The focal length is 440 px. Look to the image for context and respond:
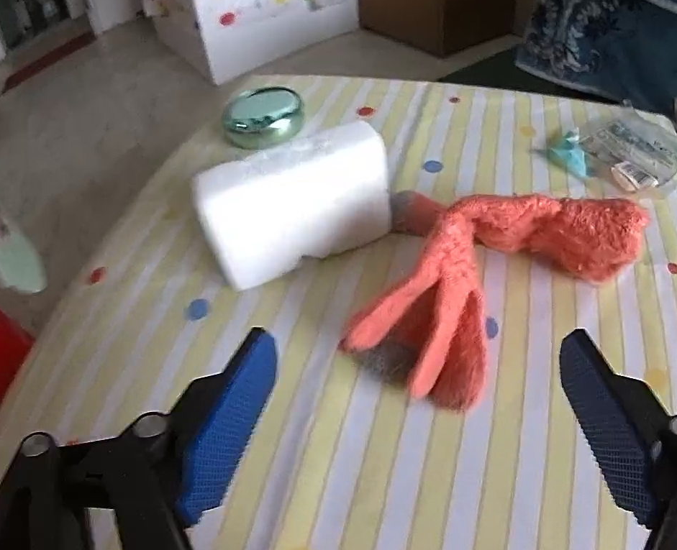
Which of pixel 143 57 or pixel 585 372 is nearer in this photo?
pixel 585 372

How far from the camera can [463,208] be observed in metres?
0.189

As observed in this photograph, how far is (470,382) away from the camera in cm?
19.1

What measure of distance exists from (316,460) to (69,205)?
3.975 feet

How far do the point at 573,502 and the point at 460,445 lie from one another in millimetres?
58

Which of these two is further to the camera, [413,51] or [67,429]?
[413,51]

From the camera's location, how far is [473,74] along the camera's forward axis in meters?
1.200

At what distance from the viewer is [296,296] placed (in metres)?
0.251

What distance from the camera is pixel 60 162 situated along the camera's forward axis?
4.153 ft

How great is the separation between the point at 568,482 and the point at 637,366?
0.074m

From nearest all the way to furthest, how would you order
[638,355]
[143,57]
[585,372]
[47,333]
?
1. [585,372]
2. [638,355]
3. [47,333]
4. [143,57]

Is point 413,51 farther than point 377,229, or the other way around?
point 413,51

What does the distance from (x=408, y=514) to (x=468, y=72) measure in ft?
4.317

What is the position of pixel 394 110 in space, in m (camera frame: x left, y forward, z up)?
(-0.046, 0.362, 0.141)

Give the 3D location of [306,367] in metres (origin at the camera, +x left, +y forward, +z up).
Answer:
(0.017, 0.222, -0.046)

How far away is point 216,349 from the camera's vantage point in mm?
236

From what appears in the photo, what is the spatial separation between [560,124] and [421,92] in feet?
0.425

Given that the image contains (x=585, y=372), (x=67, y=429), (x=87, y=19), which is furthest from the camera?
(x=87, y=19)

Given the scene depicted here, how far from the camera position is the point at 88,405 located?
221mm

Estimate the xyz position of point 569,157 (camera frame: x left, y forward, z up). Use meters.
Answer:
(-0.166, 0.282, 0.084)

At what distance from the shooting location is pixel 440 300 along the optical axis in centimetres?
19.5

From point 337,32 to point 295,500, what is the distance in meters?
1.635

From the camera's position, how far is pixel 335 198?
230 millimetres
